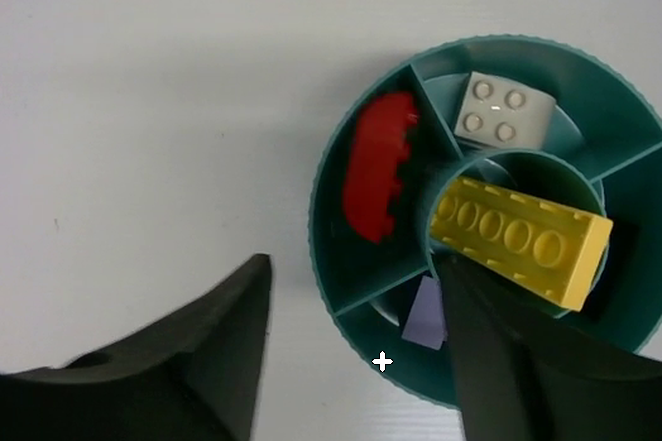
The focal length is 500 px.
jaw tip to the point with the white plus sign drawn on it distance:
7.9 cm.
